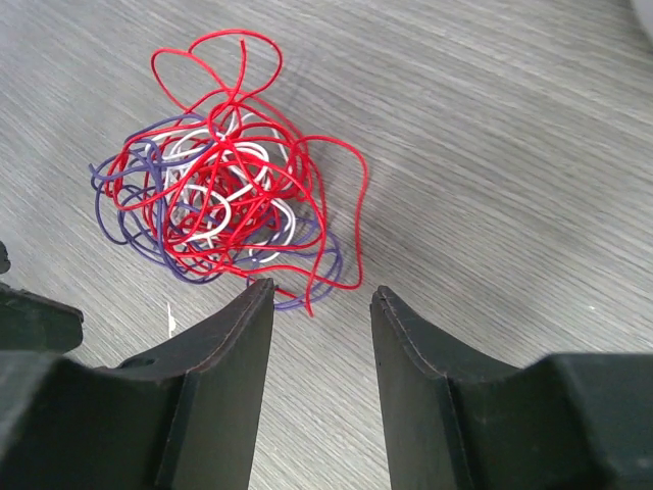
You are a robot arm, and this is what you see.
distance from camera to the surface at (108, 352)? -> 0.287 meters.
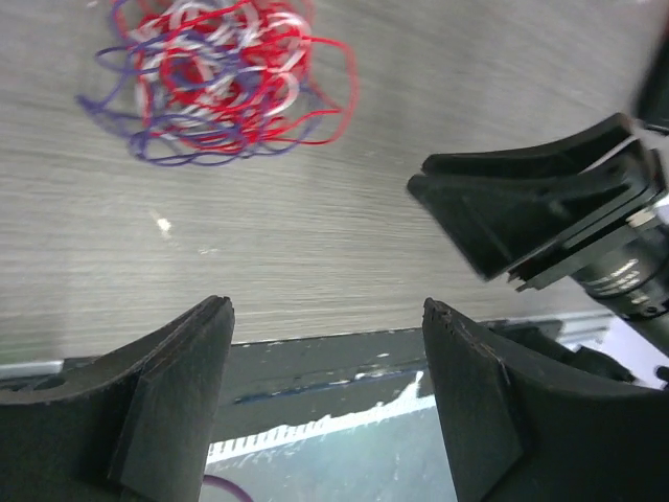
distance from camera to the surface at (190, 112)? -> 0.211 meters.
